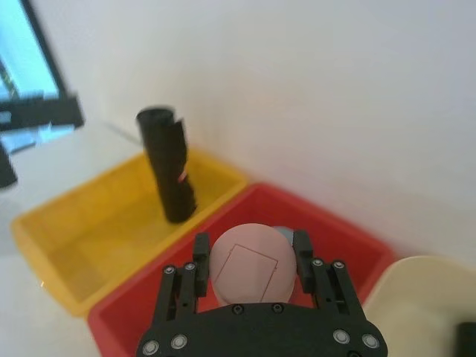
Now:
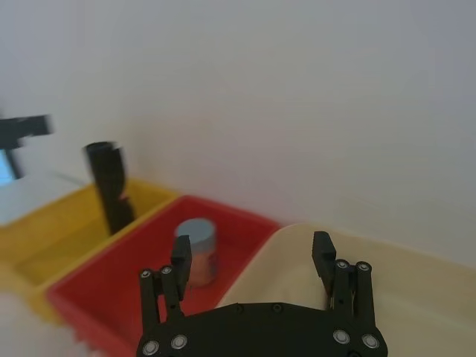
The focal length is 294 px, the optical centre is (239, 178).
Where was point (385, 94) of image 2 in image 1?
out of view
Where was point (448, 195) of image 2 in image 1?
out of view
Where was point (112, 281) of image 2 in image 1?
hidden
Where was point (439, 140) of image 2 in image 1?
out of view
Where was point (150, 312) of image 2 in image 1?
on the gripper
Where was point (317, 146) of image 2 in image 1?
out of view
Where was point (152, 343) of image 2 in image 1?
on the gripper
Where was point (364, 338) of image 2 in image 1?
on the gripper
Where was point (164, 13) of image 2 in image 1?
out of view
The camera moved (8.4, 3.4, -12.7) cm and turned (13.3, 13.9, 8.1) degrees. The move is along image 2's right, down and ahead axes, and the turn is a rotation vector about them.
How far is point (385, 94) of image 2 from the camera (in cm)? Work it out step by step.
Match in image 1: out of view, so can't triangulate
Depth by eye ~ 32.2 cm
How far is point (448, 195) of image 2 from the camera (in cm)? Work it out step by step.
Match in image 1: out of view, so can't triangulate
Depth by eye ~ 33.5 cm
